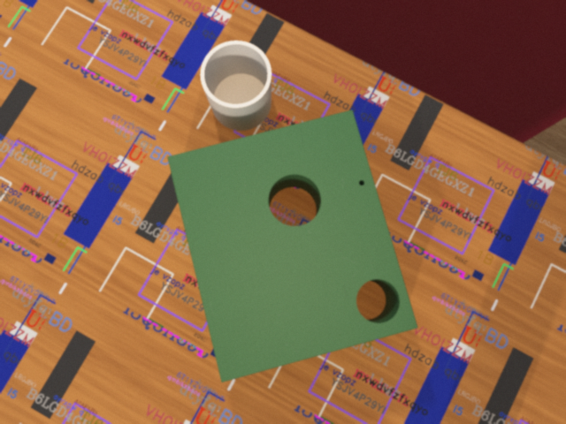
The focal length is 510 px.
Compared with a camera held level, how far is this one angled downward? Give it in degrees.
81 deg
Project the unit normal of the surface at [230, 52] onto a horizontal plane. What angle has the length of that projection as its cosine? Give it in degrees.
0 deg
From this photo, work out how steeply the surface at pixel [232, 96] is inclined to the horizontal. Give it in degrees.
0 deg
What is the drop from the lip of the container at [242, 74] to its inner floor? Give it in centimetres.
5.2 cm
